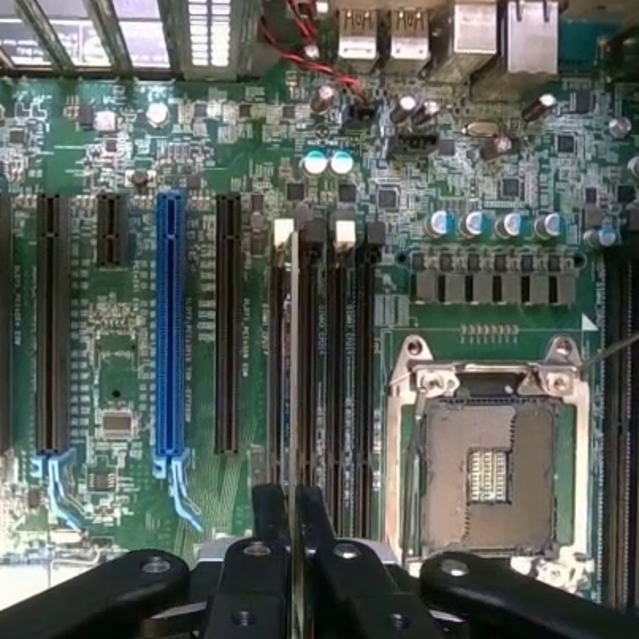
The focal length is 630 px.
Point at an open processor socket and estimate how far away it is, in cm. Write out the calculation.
Location: (487, 462)
Opposite edges: (386, 462), (589, 462)
Size in the image = 589 - 386 = 203 px
Real size ~ 7.6 cm
Distance = focal length * real size / size in the image = 630 * 7.6 / 203 = 23.6 cm
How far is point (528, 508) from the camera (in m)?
0.227
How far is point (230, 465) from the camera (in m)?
0.224
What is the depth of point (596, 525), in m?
0.230
